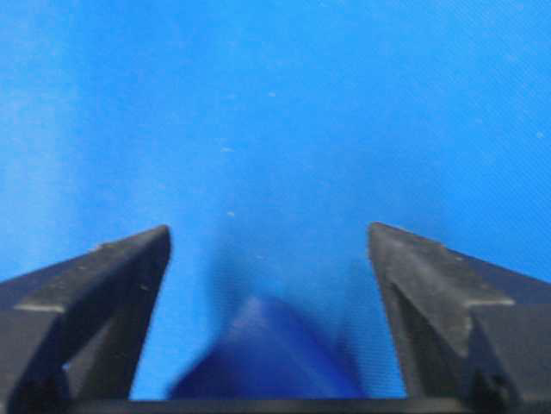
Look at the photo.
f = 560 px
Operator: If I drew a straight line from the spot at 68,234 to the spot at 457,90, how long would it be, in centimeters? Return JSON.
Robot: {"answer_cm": 14.6}
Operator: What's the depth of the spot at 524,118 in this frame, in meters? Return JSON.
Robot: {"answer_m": 0.191}
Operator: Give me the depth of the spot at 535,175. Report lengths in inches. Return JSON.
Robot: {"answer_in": 7.3}
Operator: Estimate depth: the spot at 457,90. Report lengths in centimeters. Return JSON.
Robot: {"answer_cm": 19.5}
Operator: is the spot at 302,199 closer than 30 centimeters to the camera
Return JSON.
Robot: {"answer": true}
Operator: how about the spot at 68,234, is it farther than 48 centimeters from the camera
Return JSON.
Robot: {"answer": false}
